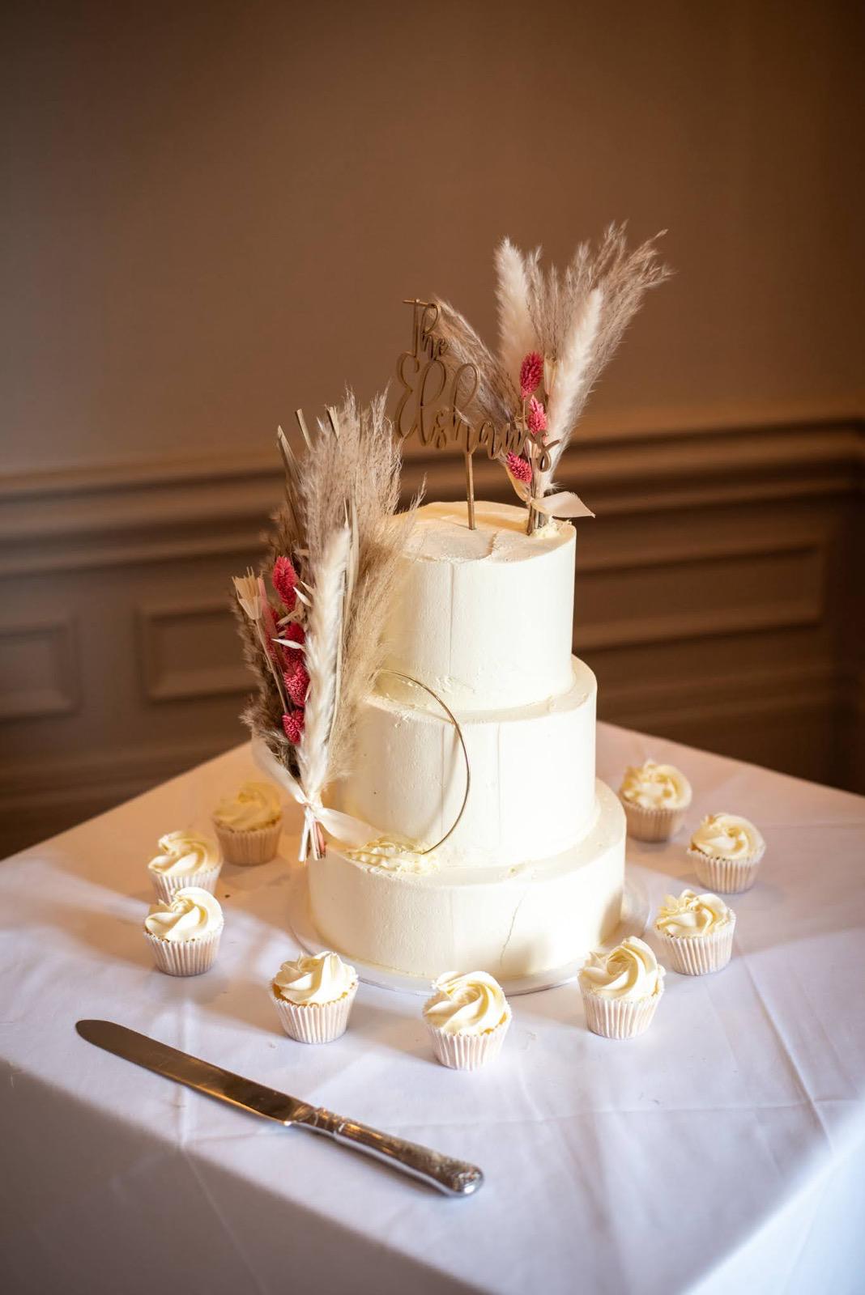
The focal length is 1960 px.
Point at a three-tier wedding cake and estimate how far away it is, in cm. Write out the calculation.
Pixel: (510, 763)
Edge pixels: (464, 969), (491, 507)
Size in the image = sqrt((491 - 464)^2 + (969 - 507)^2) = 463 px
Real size: about 34.4 cm
Depth = focal length * real size / size in the image = 1960 * 34.4 / 463 = 145.6 cm
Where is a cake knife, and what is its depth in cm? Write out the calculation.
Pixel: (281, 1106)
Edge pixels: (75, 1025), (479, 1188)
Size in the image = sqrt((479 - 75)^2 + (1188 - 1025)^2) = 436 px
Real size: about 29.2 cm
Depth = focal length * real size / size in the image = 1960 * 29.2 / 436 = 131.3 cm
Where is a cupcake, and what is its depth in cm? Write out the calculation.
Pixel: (466, 1020)
Edge pixels: (464, 1068), (469, 971)
Size in the image = sqrt((469 - 464)^2 + (1068 - 971)^2) = 97 px
Real size: about 6.7 cm
Depth = focal length * real size / size in the image = 1960 * 6.7 / 97 = 135.4 cm
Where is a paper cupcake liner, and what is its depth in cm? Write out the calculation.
Pixel: (315, 1018)
Edge pixels: (280, 1020), (347, 1016)
Size in the image = sqrt((347 - 280)^2 + (1020 - 1016)^2) = 67 px
Real size: about 4.8 cm
Depth = focal length * real size / size in the image = 1960 * 4.8 / 67 = 140.4 cm
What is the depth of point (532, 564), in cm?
142.5
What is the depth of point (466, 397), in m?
1.444
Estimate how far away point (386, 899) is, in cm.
145.7
